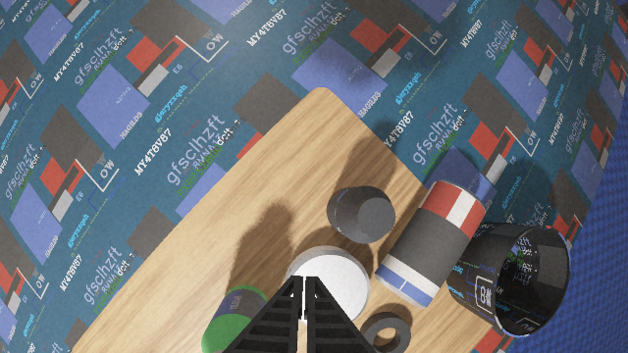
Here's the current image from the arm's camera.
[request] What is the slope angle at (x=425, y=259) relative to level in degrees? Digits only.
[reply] 22
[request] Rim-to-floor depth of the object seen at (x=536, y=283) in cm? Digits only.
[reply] 9.2
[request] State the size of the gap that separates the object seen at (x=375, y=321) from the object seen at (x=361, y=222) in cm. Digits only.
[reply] 9.8
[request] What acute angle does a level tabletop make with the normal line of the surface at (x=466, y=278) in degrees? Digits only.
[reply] 2
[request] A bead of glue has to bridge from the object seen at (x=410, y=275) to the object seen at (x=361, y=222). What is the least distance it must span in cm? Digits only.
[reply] 2.8
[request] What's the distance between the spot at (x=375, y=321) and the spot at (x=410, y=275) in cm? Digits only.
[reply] 8.0
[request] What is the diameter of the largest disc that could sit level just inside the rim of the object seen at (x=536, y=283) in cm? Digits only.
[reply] 11.2
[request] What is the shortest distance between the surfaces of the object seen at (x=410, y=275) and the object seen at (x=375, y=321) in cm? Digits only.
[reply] 2.3
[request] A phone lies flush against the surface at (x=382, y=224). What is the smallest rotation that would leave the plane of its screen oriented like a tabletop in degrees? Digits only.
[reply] 0
